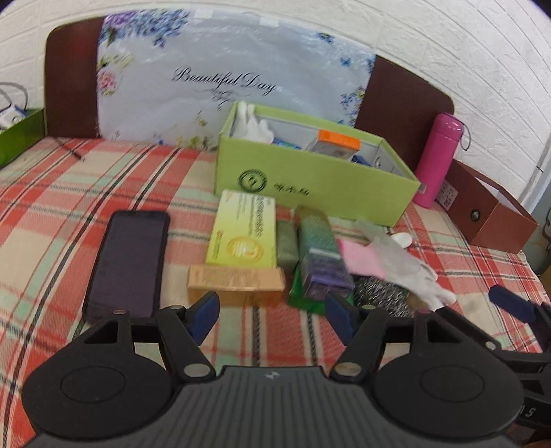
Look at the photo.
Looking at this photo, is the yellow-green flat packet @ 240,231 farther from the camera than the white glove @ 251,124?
No.

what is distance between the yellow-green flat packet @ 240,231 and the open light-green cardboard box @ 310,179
Close to 11.4 cm.

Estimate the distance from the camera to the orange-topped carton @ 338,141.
It's 34.9 cm away.

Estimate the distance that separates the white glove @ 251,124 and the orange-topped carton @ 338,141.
Roughly 13.5 cm in a straight line.

